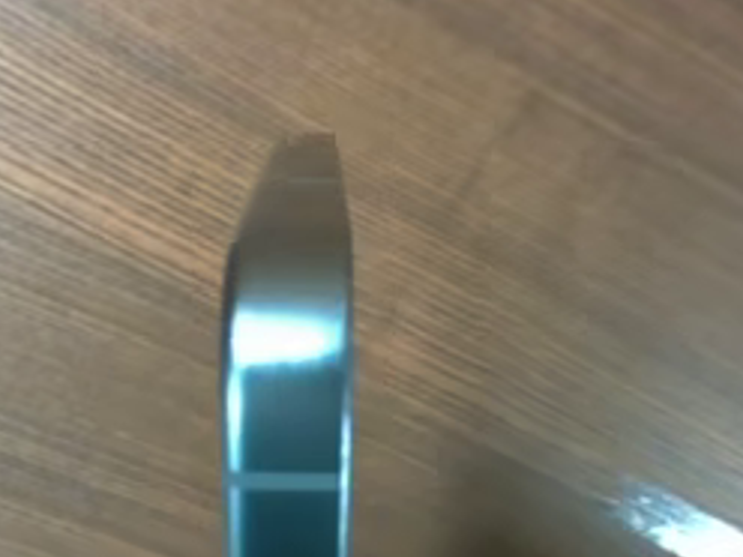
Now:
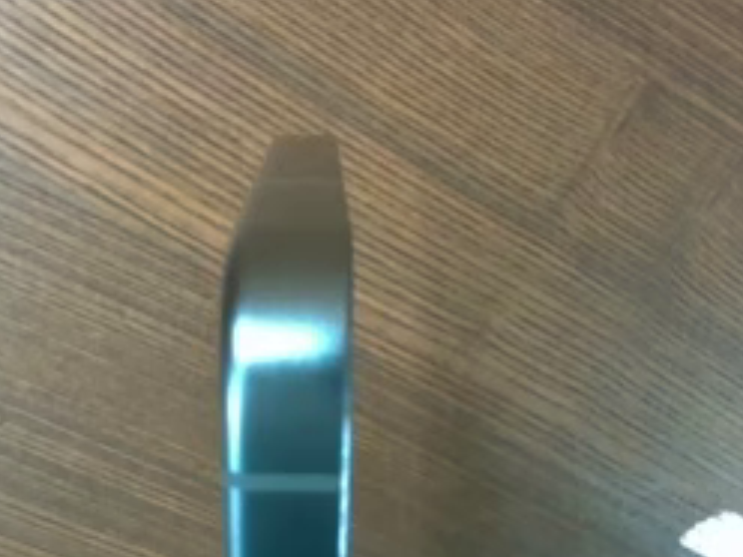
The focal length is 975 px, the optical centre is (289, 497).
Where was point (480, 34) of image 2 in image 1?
[374, 54]
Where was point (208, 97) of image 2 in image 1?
[135, 118]
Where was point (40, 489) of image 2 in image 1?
[0, 480]
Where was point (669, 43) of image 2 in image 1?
[543, 56]
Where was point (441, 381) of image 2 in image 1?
[362, 366]
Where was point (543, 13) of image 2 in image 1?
[429, 34]
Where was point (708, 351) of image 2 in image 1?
[603, 330]
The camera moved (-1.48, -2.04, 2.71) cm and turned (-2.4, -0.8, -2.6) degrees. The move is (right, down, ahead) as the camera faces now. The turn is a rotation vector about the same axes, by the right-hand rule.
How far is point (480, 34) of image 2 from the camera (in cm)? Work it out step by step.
In image 1: (374, 54)
Lens distortion: small
Without the rotation = (374, 54) rotated by (2.4, 0.8, 2.6) degrees = (411, 8)
Shift in x = 411 − 480 = -69 px
Pixels from centre = 411 − 289 = 122 px
Depth = (focal length × move right − pixels from centre × move ahead) ÷ shift = (975 × (-1.48) − 122 × 2.71) ÷ (-69) = (-1443 − 330.62) ÷ (-69) = -1773.62 ÷ (-69) = 25.7 cm
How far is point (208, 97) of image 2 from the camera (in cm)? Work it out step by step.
In image 1: (135, 118)
Lens distortion: small
Without the rotation = (135, 118) rotated by (2.4, 0.8, 2.6) degrees = (165, 65)
Shift in x = 165 − 208 = -43 px
Pixels from centre = 165 − 289 = -124 px
Depth = (focal length × move right − pixels from centre × move ahead) ÷ shift = (975 × (-1.48) − (-124) × 2.71) ÷ (-43) = (-1443 − (-336.04)) ÷ (-43) = -1106.96 ÷ (-43) = 25.7 cm
